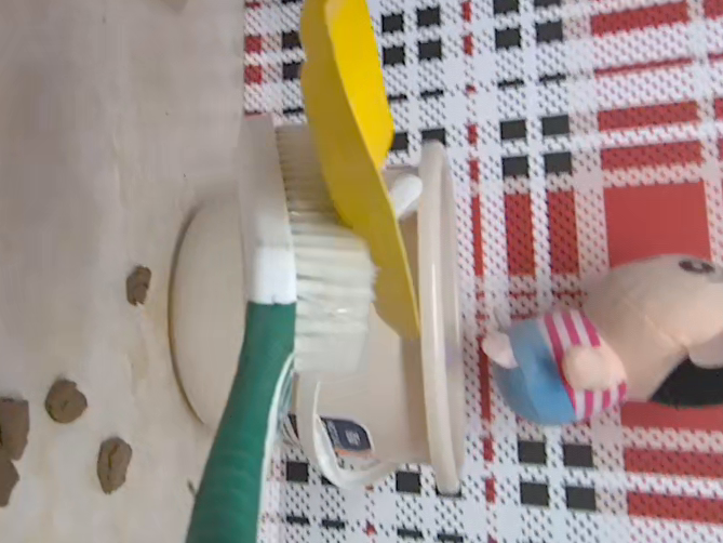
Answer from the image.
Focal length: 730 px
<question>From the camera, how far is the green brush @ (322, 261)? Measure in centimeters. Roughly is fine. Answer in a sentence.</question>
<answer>The z-distance from the camera to the green brush @ (322, 261) is 16 cm.</answer>
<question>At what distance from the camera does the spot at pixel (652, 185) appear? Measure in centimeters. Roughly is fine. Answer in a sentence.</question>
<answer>From where the picture was taken, the spot at pixel (652, 185) is about 65 cm away.</answer>
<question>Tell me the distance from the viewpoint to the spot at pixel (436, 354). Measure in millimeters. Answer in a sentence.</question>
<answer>Seen from the camera, the spot at pixel (436, 354) lies at a depth of 424 mm.</answer>
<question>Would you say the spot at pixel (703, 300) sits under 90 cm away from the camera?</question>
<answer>Yes.</answer>
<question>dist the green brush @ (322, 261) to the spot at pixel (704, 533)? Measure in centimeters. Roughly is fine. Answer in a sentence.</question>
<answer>Measured point to point, the green brush @ (322, 261) and the spot at pixel (704, 533) are 56 cm apart.</answer>
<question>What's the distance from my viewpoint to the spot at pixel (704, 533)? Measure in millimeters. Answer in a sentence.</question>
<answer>Along the camera's viewing axis, the spot at pixel (704, 533) is 626 mm out.</answer>
